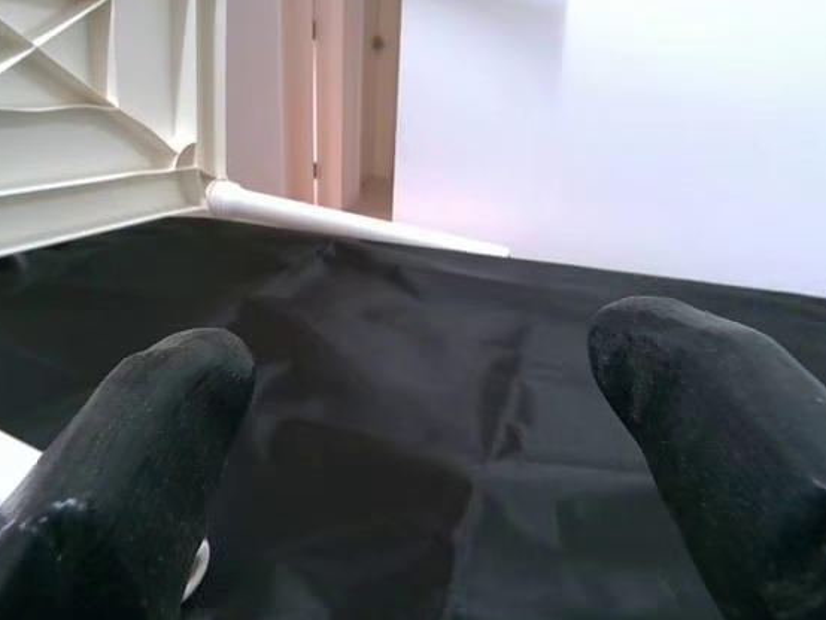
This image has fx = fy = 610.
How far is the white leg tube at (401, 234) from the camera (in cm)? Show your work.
Actual span: about 36.9 cm
Endpoints: (207, 195), (508, 256)
Span in the image = sqrt((508 - 207)^2 + (256 - 195)^2) = 307 px
Distance = focal length * actual span / span in the image = 610 * 36.9 / 307 = 73.3 cm
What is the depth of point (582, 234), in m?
0.697
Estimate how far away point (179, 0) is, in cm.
65.1
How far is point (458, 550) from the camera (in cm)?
26.5
